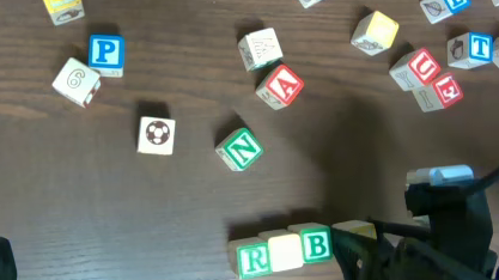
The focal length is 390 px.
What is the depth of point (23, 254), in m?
0.336
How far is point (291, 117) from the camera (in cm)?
39.8
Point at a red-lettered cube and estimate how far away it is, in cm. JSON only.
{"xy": [283, 85], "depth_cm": 36.7}
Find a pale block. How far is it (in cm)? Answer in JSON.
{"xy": [157, 128], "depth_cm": 34.0}
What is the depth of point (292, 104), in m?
0.400
